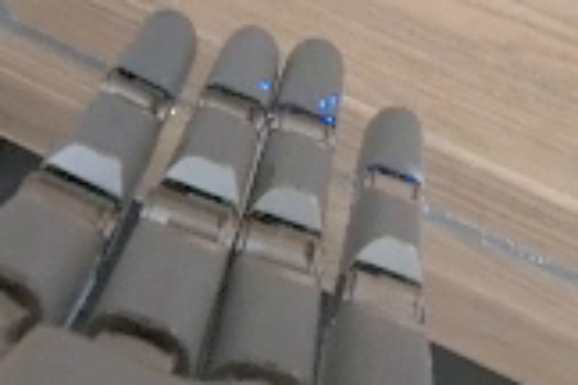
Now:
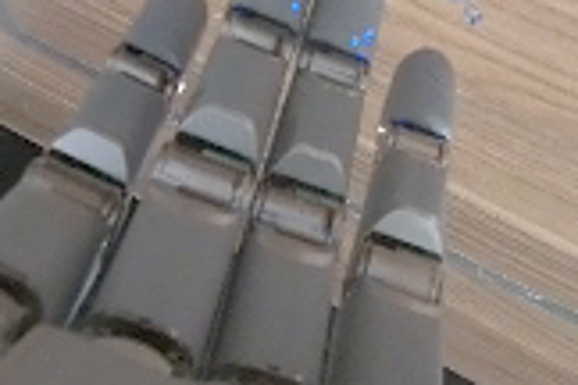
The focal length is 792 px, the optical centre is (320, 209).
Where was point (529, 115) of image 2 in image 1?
[557, 78]
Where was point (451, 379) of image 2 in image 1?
[434, 353]
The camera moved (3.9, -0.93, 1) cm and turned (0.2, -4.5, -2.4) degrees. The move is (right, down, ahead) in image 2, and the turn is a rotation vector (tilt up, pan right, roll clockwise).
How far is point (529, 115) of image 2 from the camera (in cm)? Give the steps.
In image 1: (557, 78)
Lens distortion: small, but non-square pixels can throw off triangulation
Estimated depth ≈ 27.2 cm
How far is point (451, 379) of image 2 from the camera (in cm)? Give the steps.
In image 1: (434, 353)
Lens distortion: small, but non-square pixels can throw off triangulation
Estimated depth ≈ 69.2 cm
